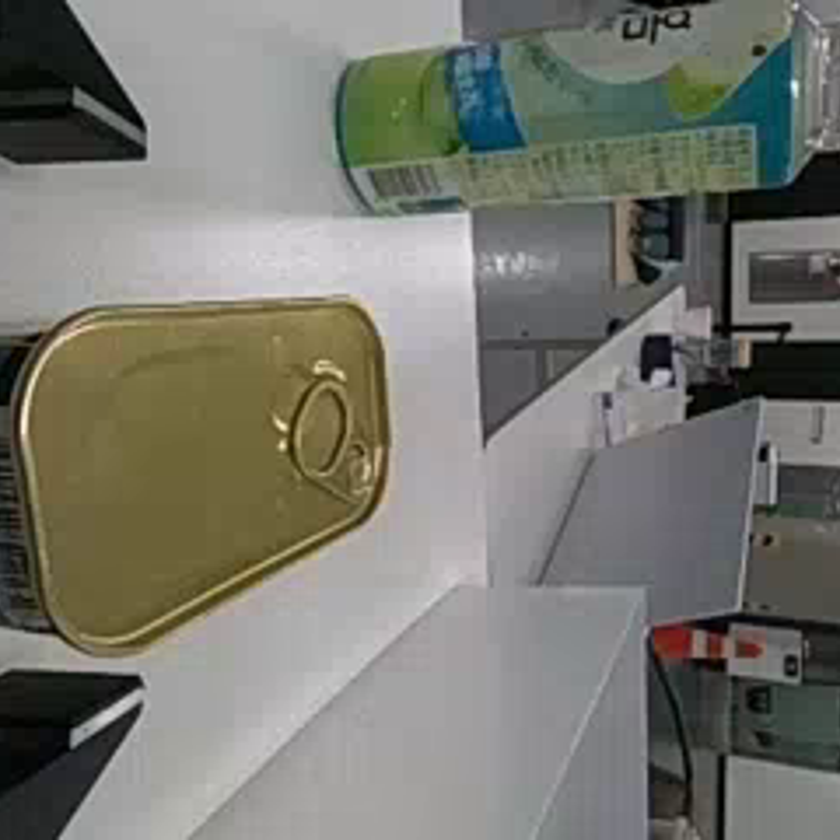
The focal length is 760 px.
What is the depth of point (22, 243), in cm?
15.6
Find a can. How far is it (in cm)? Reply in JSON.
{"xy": [127, 456], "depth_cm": 12.2}
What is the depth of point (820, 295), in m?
9.973
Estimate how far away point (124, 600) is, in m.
0.121
